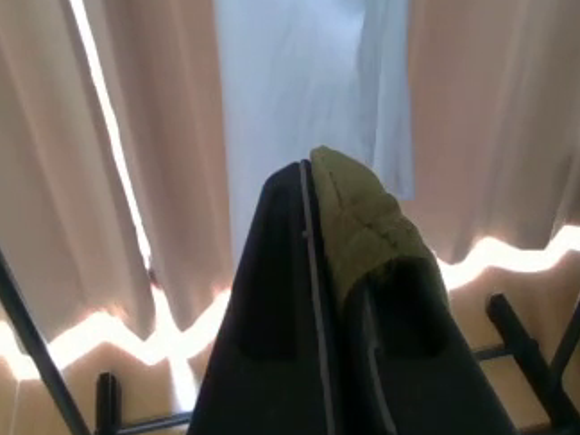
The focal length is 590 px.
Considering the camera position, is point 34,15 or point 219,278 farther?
point 219,278

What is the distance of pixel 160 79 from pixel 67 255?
1.234 ft

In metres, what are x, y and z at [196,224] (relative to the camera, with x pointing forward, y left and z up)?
(0.997, 0.163, -0.012)

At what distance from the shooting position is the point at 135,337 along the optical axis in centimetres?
110.8

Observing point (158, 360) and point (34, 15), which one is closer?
point (34, 15)

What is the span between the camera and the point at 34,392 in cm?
104.3

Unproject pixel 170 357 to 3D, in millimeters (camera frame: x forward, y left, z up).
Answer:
(1082, 224, -261)

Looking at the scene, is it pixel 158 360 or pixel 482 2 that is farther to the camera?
pixel 158 360

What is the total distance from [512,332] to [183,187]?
2.139 feet

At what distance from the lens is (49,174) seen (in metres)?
0.86

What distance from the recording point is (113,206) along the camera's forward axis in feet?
2.94

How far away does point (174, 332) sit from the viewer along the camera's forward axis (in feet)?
3.66

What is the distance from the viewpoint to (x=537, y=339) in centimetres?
108.0

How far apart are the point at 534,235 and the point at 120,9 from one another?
2.863 feet

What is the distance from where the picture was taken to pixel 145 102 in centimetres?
80.7

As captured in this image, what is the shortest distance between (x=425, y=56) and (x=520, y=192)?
0.36 meters

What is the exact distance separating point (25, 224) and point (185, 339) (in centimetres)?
37.9

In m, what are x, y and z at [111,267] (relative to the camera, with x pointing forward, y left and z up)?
(1.001, 0.311, -0.087)

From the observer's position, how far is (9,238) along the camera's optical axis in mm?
870

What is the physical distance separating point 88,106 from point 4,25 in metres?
0.14

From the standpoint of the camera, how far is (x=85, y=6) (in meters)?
0.69
